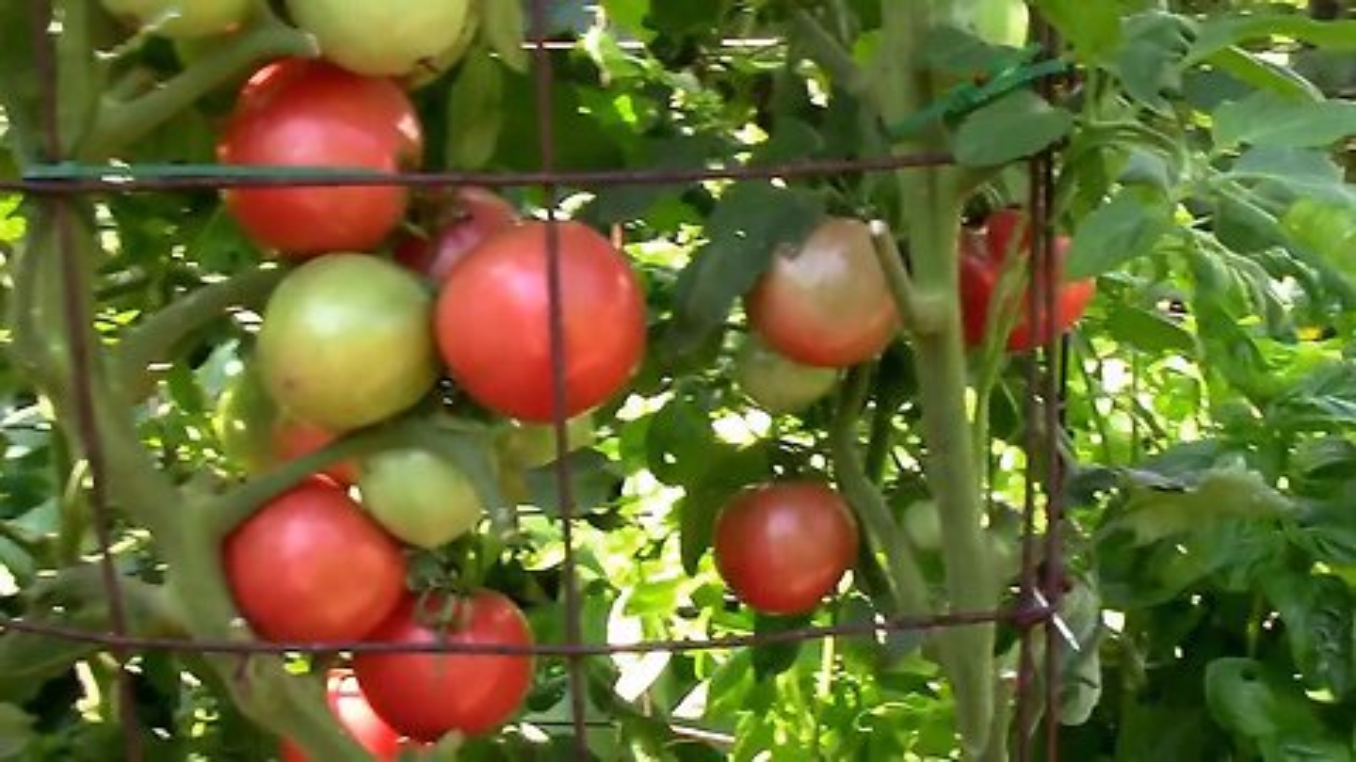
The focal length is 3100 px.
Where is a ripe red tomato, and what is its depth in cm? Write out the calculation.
Pixel: (521, 320)
Edges: (439, 337), (642, 306)
Apparent size = √((642 − 439)² + (337 − 306)²) = 205 px
Real size ≈ 7.3 cm
Distance = focal length × real size / apparent size = 3100 × 7.3 / 205 = 110.4 cm
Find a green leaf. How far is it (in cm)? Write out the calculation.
Pixel: (1199, 503)
Edges: (1111, 520), (1286, 498)
Apparent size = √((1286 − 1111)² + (520 − 498)²) = 176 px
Real size ≈ 7.1 cm
Distance = focal length × real size / apparent size = 3100 × 7.1 / 176 = 125.1 cm
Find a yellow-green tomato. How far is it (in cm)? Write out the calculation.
Pixel: (348, 342)
Edges: (266, 385), (430, 294)
Apparent size = √((430 − 266)² + (385 − 294)²) = 188 px
Real size ≈ 6.7 cm
Distance = focal length × real size / apparent size = 3100 × 6.7 / 188 = 110.5 cm
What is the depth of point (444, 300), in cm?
110.7
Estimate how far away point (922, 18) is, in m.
1.16
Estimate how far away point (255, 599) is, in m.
1.16
